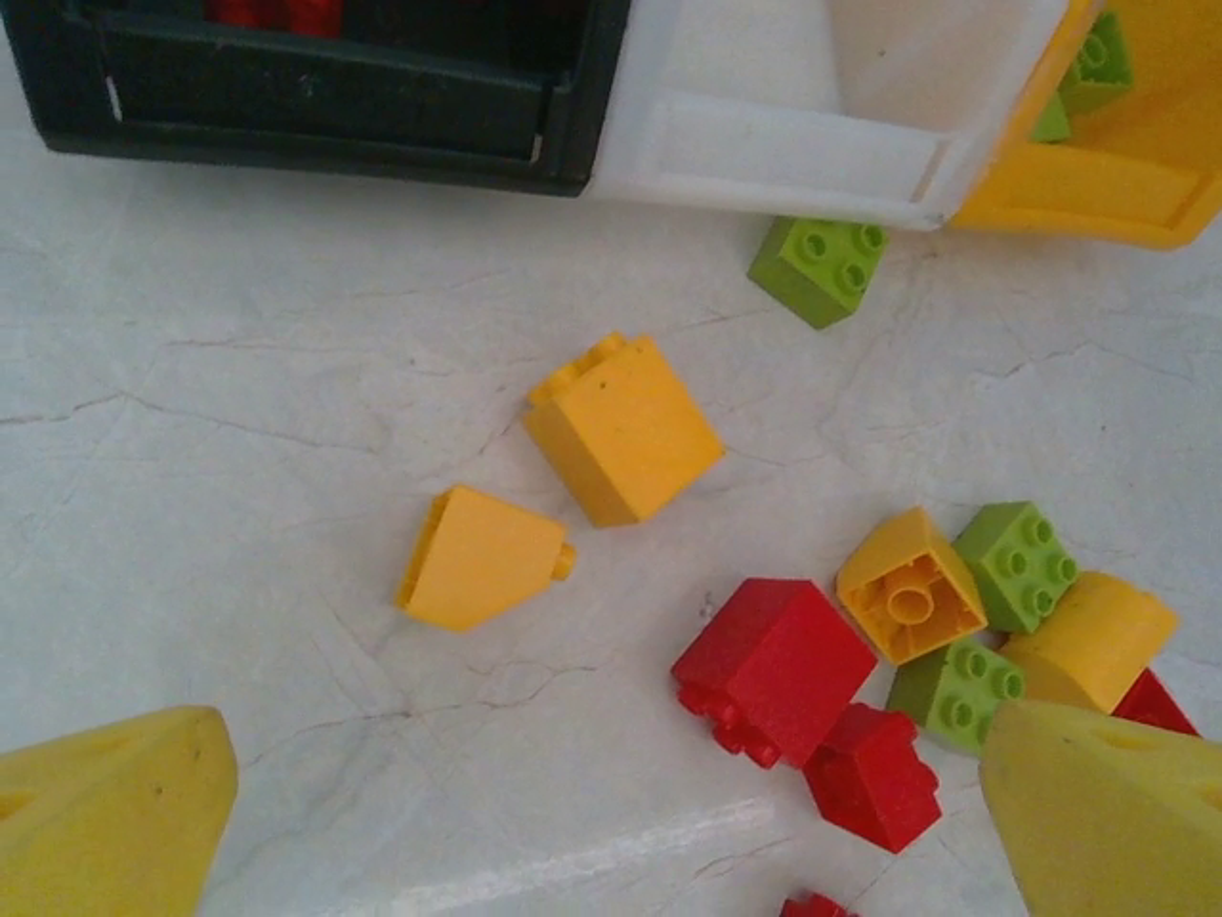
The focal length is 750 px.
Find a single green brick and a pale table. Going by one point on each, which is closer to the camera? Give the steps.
Single green brick: at (821, 264), depth ≈ 23.0 cm
Pale table: at (230, 419), depth ≈ 18.4 cm
Depths: 18.4 < 23.0
Closer: pale table
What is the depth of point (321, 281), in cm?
19.6
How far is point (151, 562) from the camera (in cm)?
17.4
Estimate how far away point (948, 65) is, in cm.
21.9
